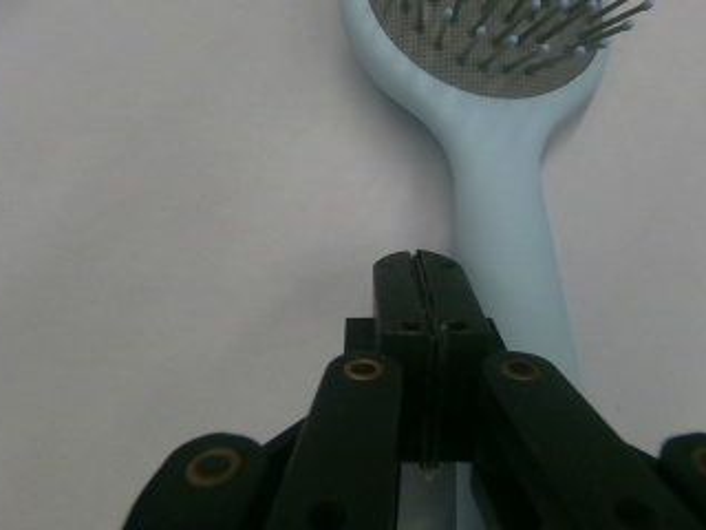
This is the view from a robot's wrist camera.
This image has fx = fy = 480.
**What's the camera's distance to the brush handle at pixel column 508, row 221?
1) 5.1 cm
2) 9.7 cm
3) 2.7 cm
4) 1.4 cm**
2

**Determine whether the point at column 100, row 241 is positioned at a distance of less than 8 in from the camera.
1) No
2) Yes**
2

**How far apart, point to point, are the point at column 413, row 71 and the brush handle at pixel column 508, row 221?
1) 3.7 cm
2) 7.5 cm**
1

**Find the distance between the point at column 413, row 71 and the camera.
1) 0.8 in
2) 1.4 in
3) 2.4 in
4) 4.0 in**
4

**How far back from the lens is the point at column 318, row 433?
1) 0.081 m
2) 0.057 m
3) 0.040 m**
2

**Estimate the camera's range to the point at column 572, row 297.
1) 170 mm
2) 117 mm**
2

